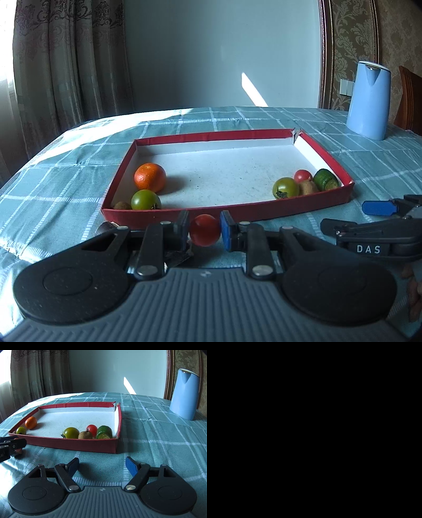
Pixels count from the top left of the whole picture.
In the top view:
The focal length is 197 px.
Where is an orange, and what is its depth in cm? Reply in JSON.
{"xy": [150, 178], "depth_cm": 24.2}
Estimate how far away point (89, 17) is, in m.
0.65
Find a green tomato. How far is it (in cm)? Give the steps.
Location: (146, 200)
Endpoints: (131, 200), (160, 199)
Apparent size = sqrt((160 - 131)**2 + (200 - 199)**2) = 29 px
Actual size ~ 3.2 cm
Depth = focal length * actual size / apparent size = 197 * 3.2 / 29 = 21.7 cm
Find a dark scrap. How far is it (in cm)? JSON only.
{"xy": [176, 256], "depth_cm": 15.2}
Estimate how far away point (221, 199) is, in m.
0.24
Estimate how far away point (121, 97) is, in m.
1.18
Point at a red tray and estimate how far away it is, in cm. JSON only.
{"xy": [237, 212], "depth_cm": 19.2}
